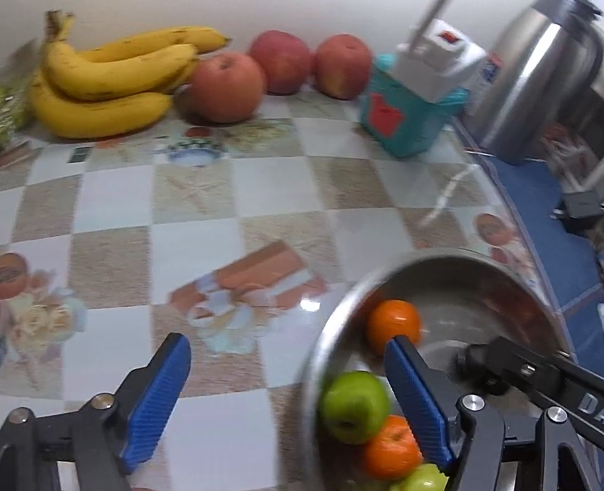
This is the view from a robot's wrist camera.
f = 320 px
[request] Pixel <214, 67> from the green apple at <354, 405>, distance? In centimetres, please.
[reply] 27.9 centimetres
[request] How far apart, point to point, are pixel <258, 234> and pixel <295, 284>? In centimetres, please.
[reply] 4.5 centimetres
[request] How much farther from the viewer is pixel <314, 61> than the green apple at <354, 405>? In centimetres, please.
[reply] 18.6 centimetres
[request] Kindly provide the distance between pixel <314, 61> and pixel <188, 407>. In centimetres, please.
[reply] 35.1 centimetres
